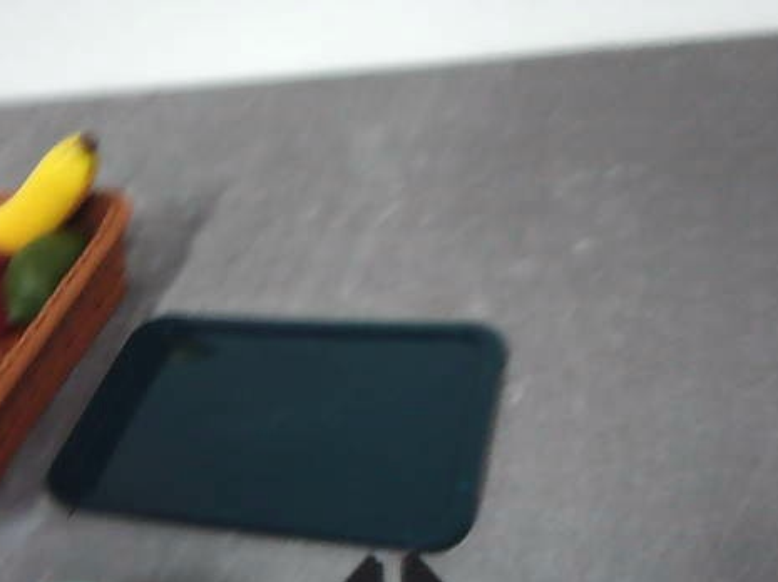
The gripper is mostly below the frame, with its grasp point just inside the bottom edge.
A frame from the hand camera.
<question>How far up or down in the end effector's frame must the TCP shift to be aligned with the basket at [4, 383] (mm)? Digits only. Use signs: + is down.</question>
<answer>83</answer>
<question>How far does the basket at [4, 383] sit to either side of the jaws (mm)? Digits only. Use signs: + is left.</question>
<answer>229</answer>
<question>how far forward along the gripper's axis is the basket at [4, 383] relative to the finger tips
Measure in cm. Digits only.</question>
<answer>32.1</answer>
